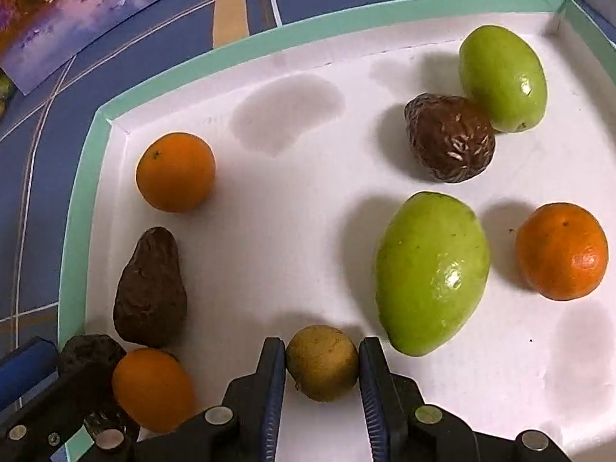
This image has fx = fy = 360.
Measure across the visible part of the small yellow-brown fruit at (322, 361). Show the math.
True span ≈ 2.6 cm
Edges: (322, 324), (322, 402)
Span in pixels = 402 − 324 = 78 px
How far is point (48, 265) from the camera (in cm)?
19.1
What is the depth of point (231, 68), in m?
0.17
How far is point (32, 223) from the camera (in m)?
0.21
